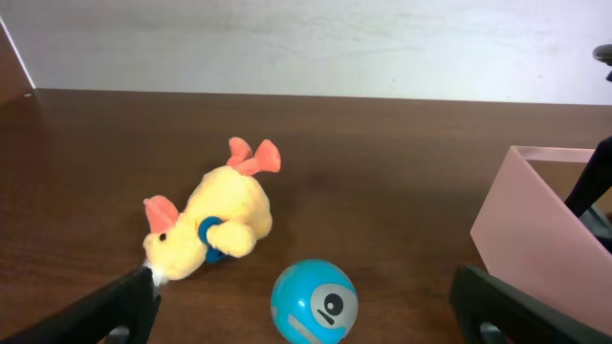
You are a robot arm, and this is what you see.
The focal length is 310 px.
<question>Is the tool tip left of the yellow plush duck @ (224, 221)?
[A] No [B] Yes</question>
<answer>A</answer>
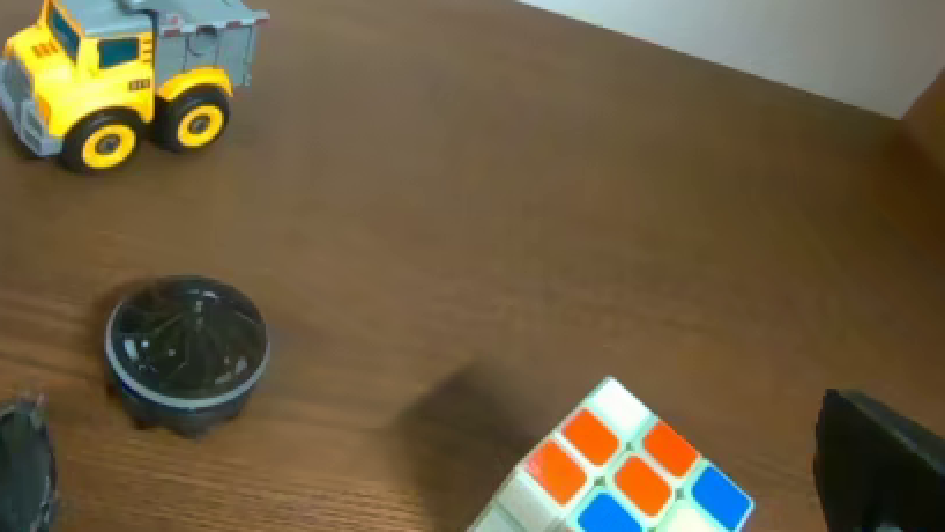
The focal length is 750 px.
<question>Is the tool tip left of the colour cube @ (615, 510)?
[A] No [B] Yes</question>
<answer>B</answer>
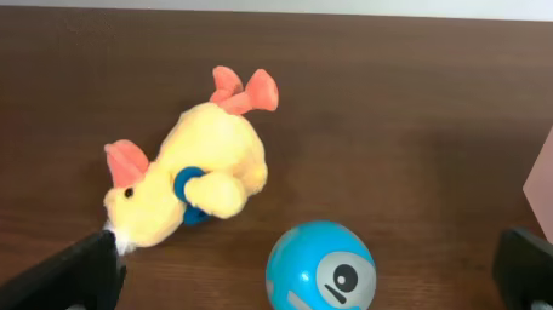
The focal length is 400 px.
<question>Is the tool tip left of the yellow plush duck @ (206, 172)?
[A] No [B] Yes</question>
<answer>A</answer>
